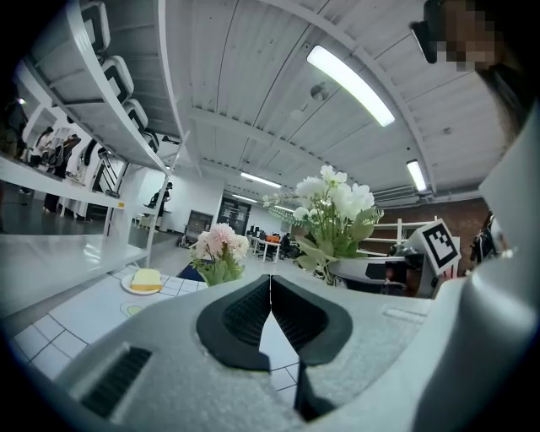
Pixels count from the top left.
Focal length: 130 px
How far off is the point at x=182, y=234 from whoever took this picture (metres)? 4.201
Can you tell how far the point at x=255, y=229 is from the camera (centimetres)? 470.3
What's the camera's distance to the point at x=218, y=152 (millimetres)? 3242
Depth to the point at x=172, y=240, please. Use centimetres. 342.4
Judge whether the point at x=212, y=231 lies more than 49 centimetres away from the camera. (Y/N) N.
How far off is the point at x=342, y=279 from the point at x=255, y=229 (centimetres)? 462.7
